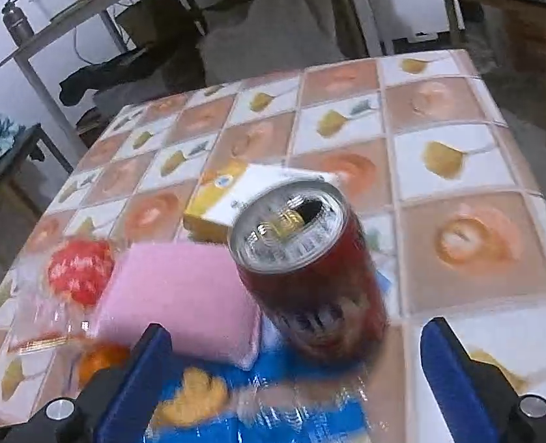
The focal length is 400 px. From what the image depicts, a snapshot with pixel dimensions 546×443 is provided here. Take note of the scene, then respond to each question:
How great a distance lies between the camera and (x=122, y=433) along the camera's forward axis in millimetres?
76

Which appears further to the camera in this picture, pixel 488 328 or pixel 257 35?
pixel 257 35

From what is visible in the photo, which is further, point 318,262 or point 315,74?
point 315,74

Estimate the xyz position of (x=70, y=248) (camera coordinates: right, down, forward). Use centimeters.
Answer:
(-16.2, 2.1, 29.1)

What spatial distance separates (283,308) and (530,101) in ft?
4.055

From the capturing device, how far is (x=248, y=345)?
235 millimetres

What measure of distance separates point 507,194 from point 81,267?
318 mm

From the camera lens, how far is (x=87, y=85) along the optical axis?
4.247 feet

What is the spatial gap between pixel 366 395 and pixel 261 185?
0.179 metres

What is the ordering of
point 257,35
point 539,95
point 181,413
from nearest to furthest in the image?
point 181,413, point 539,95, point 257,35

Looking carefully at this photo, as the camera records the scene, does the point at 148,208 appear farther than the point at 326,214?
Yes

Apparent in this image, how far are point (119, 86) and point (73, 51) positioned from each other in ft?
1.738

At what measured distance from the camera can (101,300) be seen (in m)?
0.250

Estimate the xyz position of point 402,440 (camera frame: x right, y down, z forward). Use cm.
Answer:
(6.4, 11.0, 17.1)

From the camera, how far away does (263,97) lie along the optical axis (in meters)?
0.513

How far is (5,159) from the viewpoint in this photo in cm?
124.5

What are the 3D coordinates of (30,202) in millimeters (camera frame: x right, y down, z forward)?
(-995, -80, 1432)

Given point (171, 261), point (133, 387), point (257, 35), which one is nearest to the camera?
point (133, 387)

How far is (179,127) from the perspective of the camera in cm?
55.4

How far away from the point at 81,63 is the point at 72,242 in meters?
1.616

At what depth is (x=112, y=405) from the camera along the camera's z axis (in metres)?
0.077

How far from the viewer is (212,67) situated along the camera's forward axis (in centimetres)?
130.3

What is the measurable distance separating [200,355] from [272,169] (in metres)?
0.162
